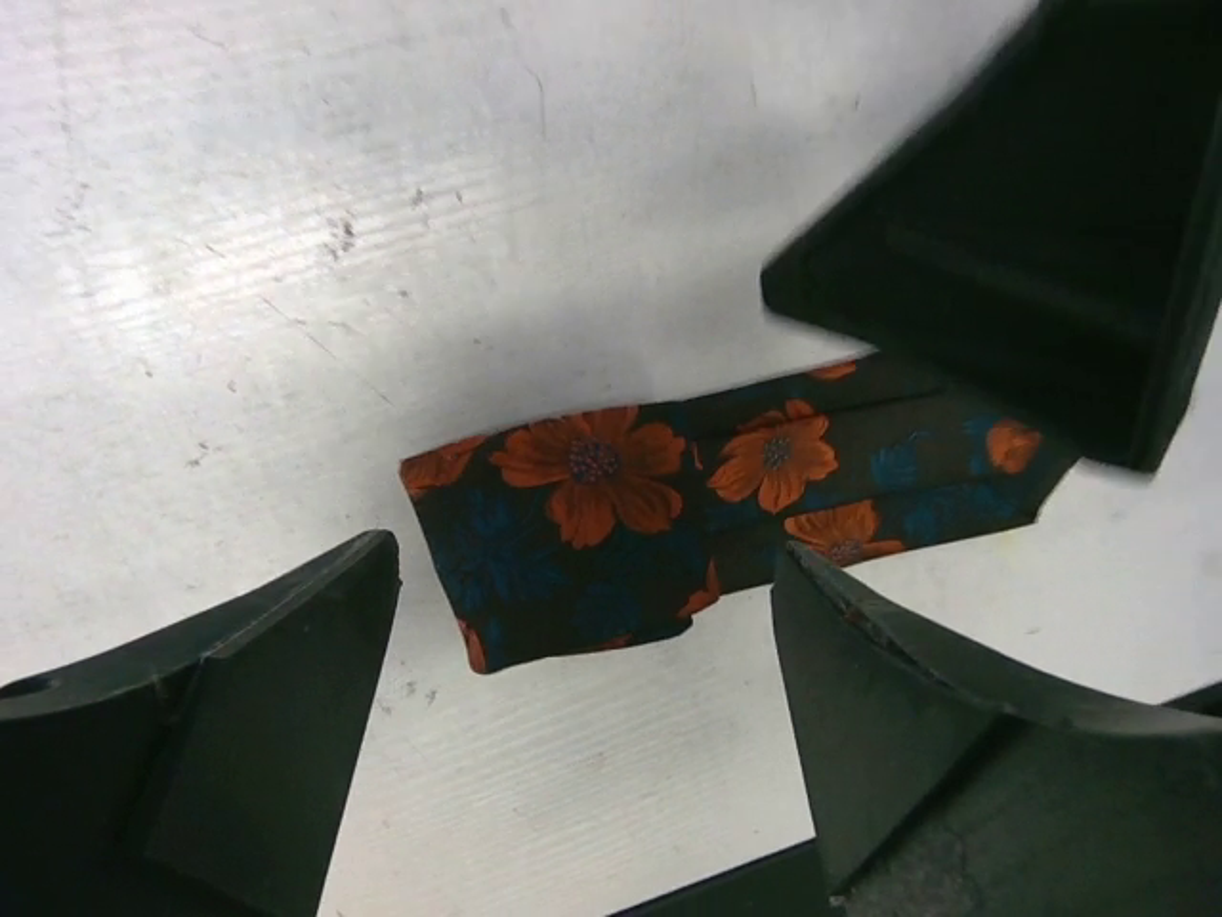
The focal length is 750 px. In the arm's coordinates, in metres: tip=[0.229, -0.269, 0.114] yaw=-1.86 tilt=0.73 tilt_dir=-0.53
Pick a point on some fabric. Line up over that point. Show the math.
Fabric: at (587, 530)
Going straight down, the gripper lands at: (550, 496)
Error right in the picture ≈ 0.010 m
Error up in the picture ≈ -0.008 m
Picture right, in the arm's axes = (cos(yaw), sin(yaw)) = (cos(-1.86), sin(-1.86)) = (-0.285, -0.958)
Picture up, in the arm's axes = (-sin(yaw), cos(yaw)) = (0.958, -0.285)
Move = error right · picture right + error up · picture up = 0.010 · (-0.285, -0.958) + (-0.008) · (0.958, -0.285) = (-0.011, -0.007) m
Goal = tip + move = (0.229, -0.269) + (-0.011, -0.007) = (0.218, -0.276) m
Length of the move = √((-0.011)² + (-0.007)²) = 0.013 m
Lined up before moving (within 0.02 m)? 0.013 < 0.02, so yes
